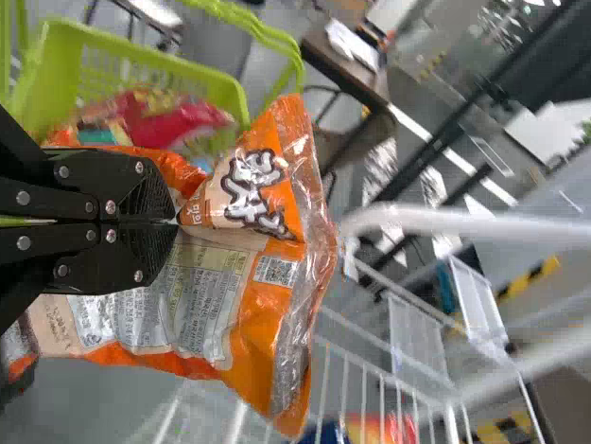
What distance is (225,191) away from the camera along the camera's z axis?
17.1 cm

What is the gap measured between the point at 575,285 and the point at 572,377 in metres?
0.658

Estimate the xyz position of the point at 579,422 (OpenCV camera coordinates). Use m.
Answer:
(0.730, 0.518, 0.948)

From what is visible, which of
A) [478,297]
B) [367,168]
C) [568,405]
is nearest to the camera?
[568,405]

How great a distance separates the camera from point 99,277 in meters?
0.132

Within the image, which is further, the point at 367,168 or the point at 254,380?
the point at 367,168

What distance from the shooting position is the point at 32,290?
4.30 inches

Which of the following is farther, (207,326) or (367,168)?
(367,168)

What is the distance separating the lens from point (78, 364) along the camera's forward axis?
42.65 inches

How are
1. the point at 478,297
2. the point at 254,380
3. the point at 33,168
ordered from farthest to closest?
the point at 478,297
the point at 254,380
the point at 33,168

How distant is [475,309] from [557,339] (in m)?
1.399

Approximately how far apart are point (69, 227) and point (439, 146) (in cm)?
202.3

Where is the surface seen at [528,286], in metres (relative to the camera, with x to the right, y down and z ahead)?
(1.138, 0.316, 1.796)

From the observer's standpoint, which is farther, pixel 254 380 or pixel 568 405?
pixel 568 405

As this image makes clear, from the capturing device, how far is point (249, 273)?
172mm

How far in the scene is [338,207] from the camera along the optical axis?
2.567 meters

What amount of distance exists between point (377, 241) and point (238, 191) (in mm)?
2411

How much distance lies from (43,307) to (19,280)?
9.8 centimetres

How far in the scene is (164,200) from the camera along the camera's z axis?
167mm

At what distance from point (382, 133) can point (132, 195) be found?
1.776m

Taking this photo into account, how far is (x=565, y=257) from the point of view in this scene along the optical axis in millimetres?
1699

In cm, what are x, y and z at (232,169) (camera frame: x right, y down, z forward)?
(-2.9, -2.4, 17.4)

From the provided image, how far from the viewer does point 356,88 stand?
121.7 cm
